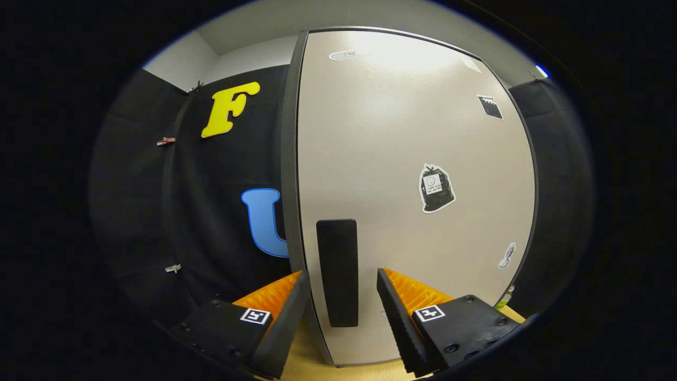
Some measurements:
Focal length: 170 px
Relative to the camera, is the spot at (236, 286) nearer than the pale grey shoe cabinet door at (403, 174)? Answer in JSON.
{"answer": false}
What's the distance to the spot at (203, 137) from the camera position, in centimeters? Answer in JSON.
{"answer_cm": 55.0}
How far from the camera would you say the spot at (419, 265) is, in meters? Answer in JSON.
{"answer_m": 0.145}
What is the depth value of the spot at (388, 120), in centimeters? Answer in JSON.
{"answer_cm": 14.0}
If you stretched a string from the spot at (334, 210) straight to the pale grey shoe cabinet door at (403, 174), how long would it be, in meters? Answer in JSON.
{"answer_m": 0.068}
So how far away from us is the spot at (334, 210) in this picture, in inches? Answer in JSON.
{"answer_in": 5.6}
